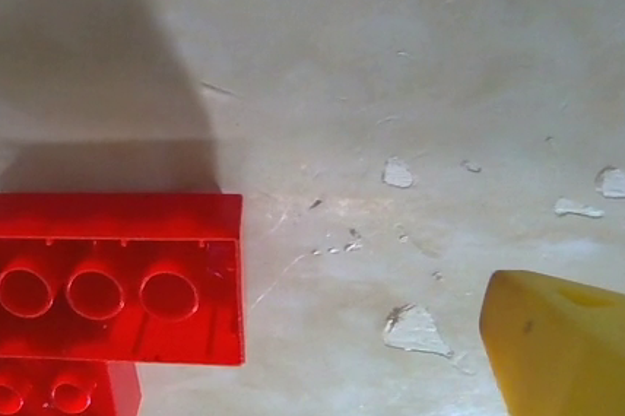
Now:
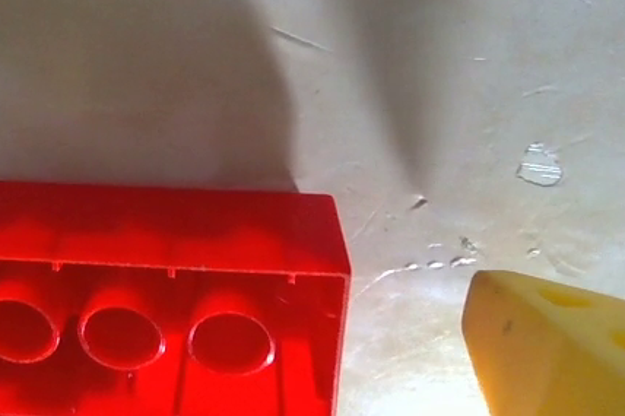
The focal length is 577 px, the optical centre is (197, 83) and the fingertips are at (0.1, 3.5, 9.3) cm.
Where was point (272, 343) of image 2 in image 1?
[196, 294]
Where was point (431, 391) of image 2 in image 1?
[344, 354]
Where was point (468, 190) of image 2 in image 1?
[349, 193]
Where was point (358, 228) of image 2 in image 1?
[275, 224]
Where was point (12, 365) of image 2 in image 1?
[21, 319]
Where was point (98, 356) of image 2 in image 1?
[79, 310]
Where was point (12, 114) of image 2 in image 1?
[26, 146]
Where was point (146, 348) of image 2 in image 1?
[113, 303]
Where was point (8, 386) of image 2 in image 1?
[19, 336]
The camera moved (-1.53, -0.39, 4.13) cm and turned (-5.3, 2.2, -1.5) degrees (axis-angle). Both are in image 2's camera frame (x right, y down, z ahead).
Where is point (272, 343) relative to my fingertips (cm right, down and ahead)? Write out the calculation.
In image 1: (196, 294)
Lens distortion: small
With the camera's turn undone = (196, 294) rotated by (5.3, -2.2, 1.5) degrees = (169, 235)
Shift in y = 235 - 343 = -108 px
Pixels from centre = 235 - 83 = 152 px
Depth = (focal length * move down - pixels from centre * move ahead) / shift = (577 * (-0.39) - 152 * 4.13) / (-108) = (-225.03 - 627.76) / (-108) = -852.79 / (-108) = 7.9 cm
Right of the camera = (x - centre x) * depth / focal length = (272 - 197) * 7.9 / 577 = 1.0 cm
Down from the camera = (y - centre y) * depth / focal length = (343 - 83) * 7.9 / 577 = 3.6 cm
From the fingertips = (right, down, depth) - fingertips = (1.0, 3.6, 7.9) - (0.1, 3.5, 9.3) = (0.9, 0.1, -1.4) cm
Would closing now pinch that exact spot? yes
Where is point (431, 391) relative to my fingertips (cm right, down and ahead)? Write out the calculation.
In image 1: (344, 354)
Lens distortion: small
With the camera's turn undone = (344, 354) rotated by (5.3, -2.2, 1.5) degrees = (309, 293)
Shift in x = 309 - 431 = -122 px
Pixels from centre = 309 - 197 = 112 px
Depth = (focal length * move right - pixels from centre * move ahead) / shift = (577 * (-1.53) - 112 * 4.13) / (-122) = (-882.81 - 462.56) / (-122) = -1345.37 / (-122) = 11.0 cm
Right of the camera = (x - centre x) * depth / focal length = (431 - 197) * 11.0 / 577 = 4.5 cm
Down from the camera = (y - centre y) * depth / focal length = (391 - 83) * 11.0 / 577 = 5.9 cm
From the fingertips = (right, down, depth) - fingertips = (4.5, 5.9, 11.0) - (0.1, 3.5, 9.3) = (4.4, 2.4, 1.7) cm
Would closing now pinch that exact spot? no
